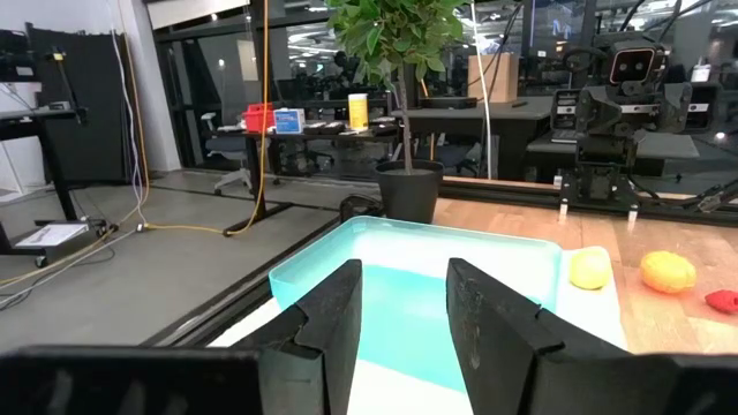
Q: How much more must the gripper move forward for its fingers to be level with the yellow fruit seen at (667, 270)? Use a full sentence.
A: Measured along the approach axis, the fingertips are short of the yellow fruit seen at (667, 270) by 10.6 inches.
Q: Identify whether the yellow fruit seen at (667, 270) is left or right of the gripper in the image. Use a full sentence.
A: The side of the gripper that the yellow fruit seen at (667, 270) is on is the right.
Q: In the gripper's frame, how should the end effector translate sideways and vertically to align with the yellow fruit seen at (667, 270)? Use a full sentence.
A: Aligning the claw with the yellow fruit seen at (667, 270) in the gripper frame takes 12.5 inches to the right and 5.8 inches down.
